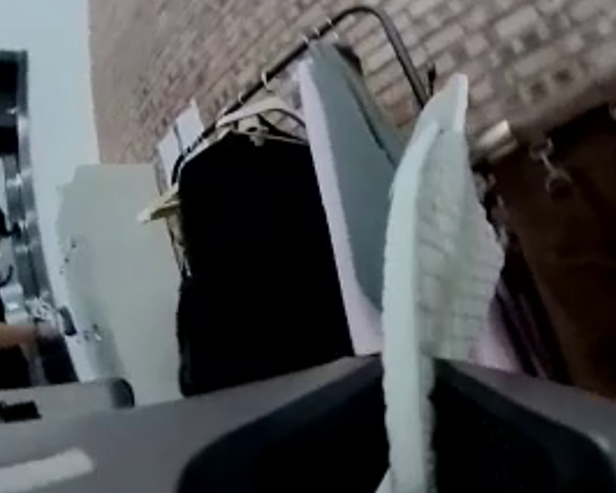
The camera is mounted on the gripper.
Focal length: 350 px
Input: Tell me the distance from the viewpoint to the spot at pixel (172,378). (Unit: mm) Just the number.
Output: 1697
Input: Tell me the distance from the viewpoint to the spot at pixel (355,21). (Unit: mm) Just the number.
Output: 941
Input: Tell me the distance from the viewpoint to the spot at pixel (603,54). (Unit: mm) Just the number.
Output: 511
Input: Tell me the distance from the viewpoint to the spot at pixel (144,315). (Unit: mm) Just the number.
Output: 1707
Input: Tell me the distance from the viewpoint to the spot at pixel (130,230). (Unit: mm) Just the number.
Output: 1765
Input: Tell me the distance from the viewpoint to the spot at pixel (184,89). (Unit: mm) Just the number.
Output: 1647
